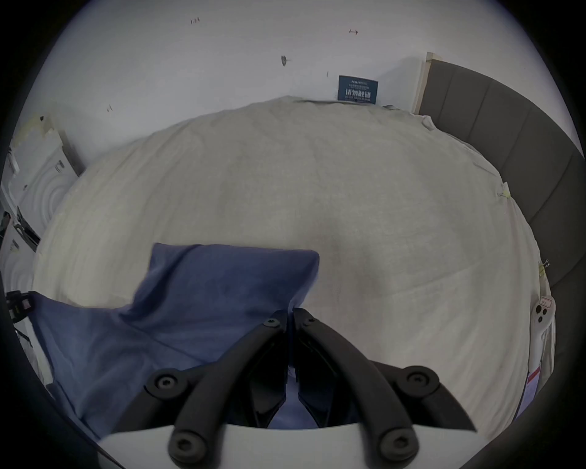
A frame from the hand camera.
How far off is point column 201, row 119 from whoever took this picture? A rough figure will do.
That's 49 cm.
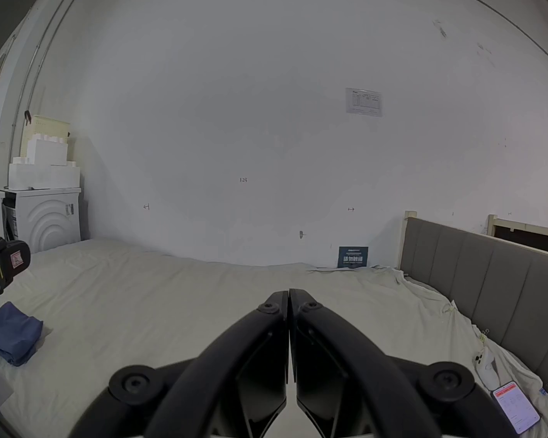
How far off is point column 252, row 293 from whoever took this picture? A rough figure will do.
That's 84 cm.
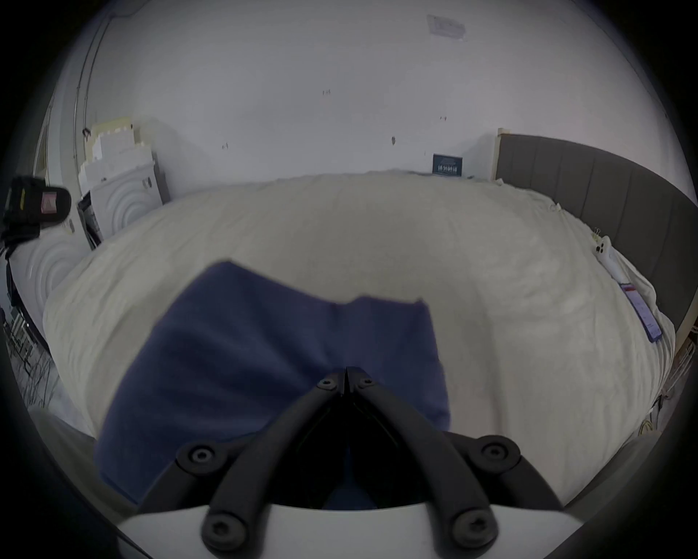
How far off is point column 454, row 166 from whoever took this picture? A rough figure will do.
That's 95 cm.
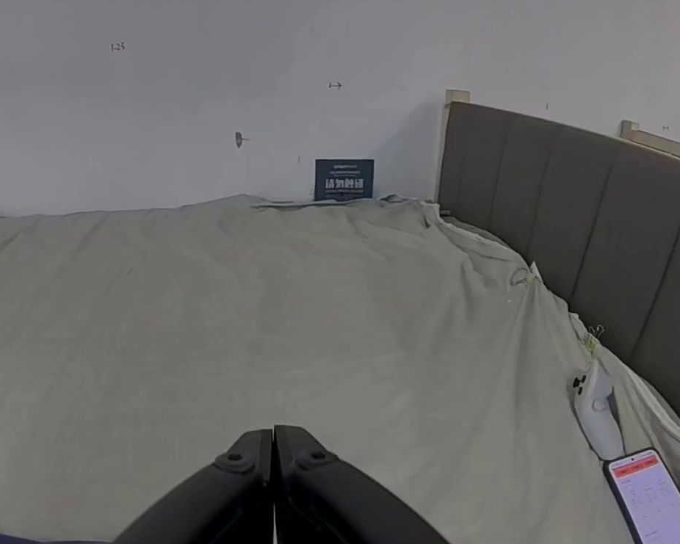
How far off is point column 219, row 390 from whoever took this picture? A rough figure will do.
That's 47 cm.
